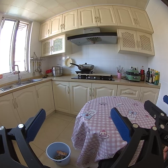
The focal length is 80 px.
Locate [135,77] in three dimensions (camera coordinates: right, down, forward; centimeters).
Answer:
(88.1, -11.3, 113.3)

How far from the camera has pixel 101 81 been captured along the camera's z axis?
1.23m

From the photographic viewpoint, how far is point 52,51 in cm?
171.1

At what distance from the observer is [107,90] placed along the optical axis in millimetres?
1230

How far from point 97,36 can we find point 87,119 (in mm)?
1281

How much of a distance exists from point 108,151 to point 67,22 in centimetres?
200.7

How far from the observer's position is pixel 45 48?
1763 mm

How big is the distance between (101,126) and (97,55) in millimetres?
1622

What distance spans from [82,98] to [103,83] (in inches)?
18.29

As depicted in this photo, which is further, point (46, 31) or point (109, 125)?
point (46, 31)

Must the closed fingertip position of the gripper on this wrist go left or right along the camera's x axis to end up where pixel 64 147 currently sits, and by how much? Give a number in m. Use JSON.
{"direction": "left", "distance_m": 0.189}

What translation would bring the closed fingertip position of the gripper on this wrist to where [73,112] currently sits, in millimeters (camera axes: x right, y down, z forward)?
(-186, 532, 1400)

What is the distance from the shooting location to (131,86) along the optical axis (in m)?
1.08

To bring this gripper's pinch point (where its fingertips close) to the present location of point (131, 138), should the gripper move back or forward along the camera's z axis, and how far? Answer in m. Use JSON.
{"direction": "back", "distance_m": 0.073}

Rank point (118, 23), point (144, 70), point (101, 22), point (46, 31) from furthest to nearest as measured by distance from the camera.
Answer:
point (46, 31), point (144, 70), point (101, 22), point (118, 23)

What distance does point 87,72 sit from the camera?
57.98 inches

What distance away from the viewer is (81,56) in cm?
184.5

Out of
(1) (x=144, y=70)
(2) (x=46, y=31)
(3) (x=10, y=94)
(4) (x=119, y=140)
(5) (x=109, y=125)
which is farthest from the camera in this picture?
(2) (x=46, y=31)

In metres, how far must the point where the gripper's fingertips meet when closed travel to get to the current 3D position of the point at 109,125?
0.35

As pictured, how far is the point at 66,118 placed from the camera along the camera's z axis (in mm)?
1520

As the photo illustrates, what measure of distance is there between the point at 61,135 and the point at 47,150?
0.53m

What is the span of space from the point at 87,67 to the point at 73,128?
1152 mm

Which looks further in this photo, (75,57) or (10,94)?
(75,57)

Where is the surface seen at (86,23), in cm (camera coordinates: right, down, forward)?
(8.1, -118.2, 121.3)

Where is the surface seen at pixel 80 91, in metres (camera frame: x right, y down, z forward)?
(-0.064, 0.131, 1.383)

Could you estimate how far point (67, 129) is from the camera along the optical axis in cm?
119.8
